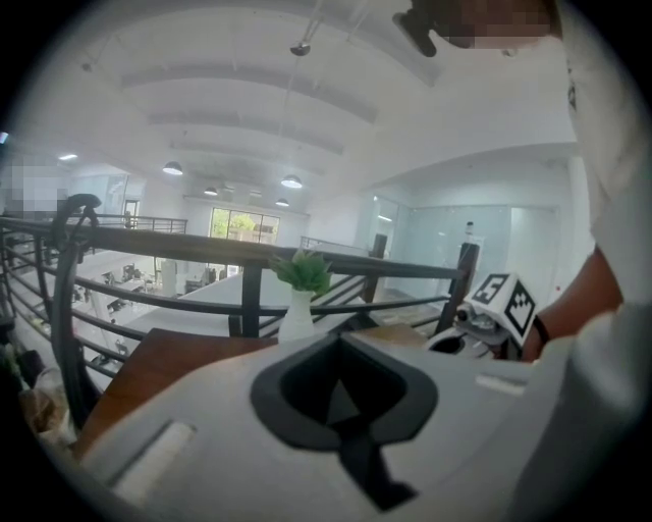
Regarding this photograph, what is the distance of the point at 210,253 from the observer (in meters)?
0.415

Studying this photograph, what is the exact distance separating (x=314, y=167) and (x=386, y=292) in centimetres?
423.6

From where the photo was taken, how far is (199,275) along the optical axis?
4781mm

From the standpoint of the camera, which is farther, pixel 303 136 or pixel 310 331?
pixel 303 136

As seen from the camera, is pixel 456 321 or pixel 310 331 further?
pixel 310 331

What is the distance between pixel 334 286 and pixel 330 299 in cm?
20.3

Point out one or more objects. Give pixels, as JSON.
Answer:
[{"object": "dark metal railing", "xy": [154, 240]}]

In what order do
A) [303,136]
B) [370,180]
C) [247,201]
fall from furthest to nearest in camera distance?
[247,201]
[303,136]
[370,180]

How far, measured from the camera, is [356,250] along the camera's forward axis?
239.4 cm

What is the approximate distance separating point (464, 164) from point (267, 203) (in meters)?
5.607

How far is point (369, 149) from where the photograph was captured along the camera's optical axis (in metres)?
2.599

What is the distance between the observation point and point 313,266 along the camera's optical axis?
1.237 ft

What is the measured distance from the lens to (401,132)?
187.4 cm

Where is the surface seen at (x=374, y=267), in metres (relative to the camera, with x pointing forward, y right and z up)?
(0.693, 0.189, -0.044)

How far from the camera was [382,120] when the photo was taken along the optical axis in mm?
2248

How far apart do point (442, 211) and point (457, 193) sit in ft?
1.857

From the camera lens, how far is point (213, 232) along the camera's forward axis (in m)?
4.841

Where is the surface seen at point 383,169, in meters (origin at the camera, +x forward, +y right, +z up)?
(2.256, 0.823, 1.446)
